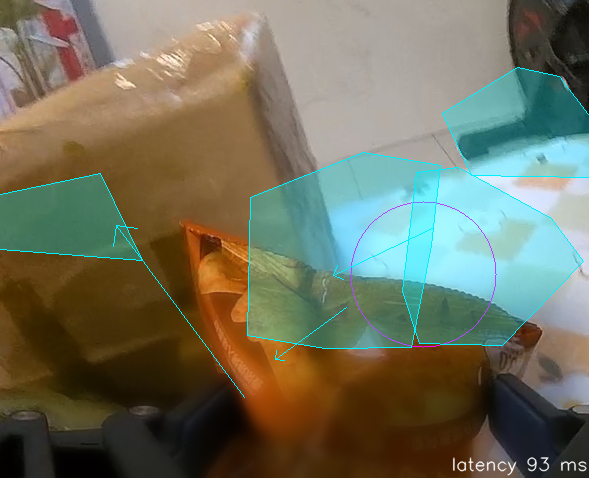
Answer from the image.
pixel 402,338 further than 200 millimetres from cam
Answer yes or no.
No.
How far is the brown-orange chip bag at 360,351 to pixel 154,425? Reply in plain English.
Around 50 millimetres, point to point.
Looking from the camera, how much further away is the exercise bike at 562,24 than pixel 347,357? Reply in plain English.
931 millimetres more distance.
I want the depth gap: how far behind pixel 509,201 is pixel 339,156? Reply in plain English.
It's 1295 millimetres farther away.
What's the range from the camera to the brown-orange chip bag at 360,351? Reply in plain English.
Maybe 124 millimetres.
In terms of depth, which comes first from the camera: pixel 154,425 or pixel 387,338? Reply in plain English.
The nearer one is pixel 154,425.
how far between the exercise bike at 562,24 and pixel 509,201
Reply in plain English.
Roughly 849 millimetres.
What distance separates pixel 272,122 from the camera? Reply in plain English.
It's roughly 274 millimetres from the lens.
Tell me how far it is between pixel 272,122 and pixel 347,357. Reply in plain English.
Somewhere around 176 millimetres.
